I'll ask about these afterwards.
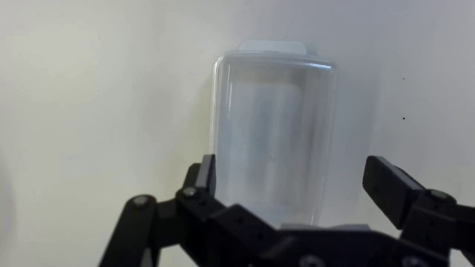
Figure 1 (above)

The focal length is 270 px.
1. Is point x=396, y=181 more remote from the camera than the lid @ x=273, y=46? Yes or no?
No
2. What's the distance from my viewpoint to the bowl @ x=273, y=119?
26.0 cm
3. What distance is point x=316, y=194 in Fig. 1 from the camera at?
27.5 cm
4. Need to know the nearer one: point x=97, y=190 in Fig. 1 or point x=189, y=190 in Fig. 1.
Point x=189, y=190 in Fig. 1
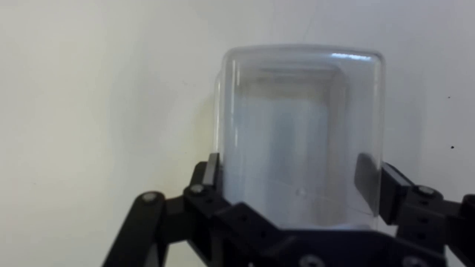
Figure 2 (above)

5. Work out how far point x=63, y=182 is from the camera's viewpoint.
22.8 cm
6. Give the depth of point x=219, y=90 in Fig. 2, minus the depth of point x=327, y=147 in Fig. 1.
-5.1 cm
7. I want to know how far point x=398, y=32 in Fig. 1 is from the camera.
24.3 cm
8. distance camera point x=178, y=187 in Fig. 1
28.2 cm
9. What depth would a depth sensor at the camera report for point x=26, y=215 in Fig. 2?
23.2 cm
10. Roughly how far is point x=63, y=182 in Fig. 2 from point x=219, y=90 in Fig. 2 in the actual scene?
15.1 cm
